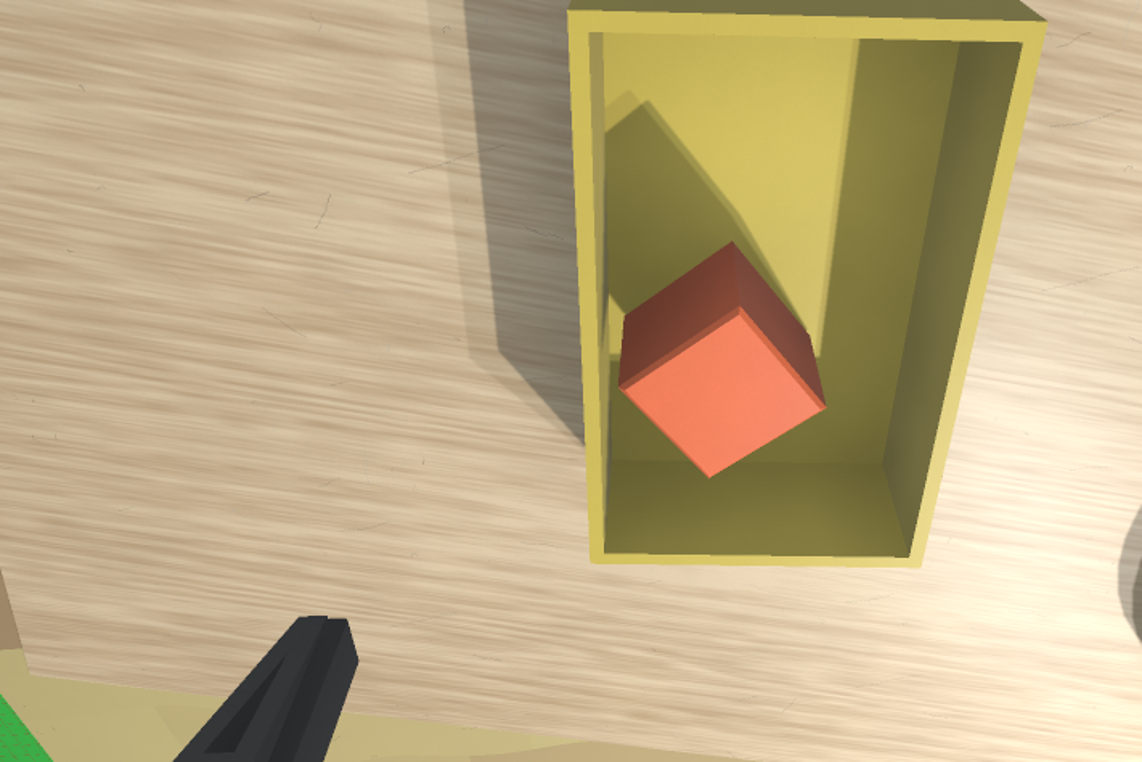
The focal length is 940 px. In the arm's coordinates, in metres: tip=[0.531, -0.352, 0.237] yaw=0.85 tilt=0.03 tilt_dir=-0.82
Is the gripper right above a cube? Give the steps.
Cube: at (718, 362)
Going straight down, the gripper lands at: (713, 138)
Error right in the image ≈ 0.001 m
Error up in the image ≈ -0.046 m
Image right, in the arm's axes = (cos(yaw), sin(yaw)) = (cos(0.85), sin(0.85)) = (0.660, 0.751)
Image up, in the arm's axes = (-sin(yaw), cos(yaw)) = (-0.751, 0.660)
Move = error right × image right + error up × image up = 0.001 × (0.660, 0.751) + (-0.046) × (-0.751, 0.660) = (0.035, -0.030) m
Target = tip + move = (0.531, -0.352) + (0.035, -0.030) = (0.566, -0.382) m
Length of the move = √(0.035² + (-0.030)²) = 0.046 m
Lined up (within 0.02 m)? 0.046 ≥ 0.02, so no
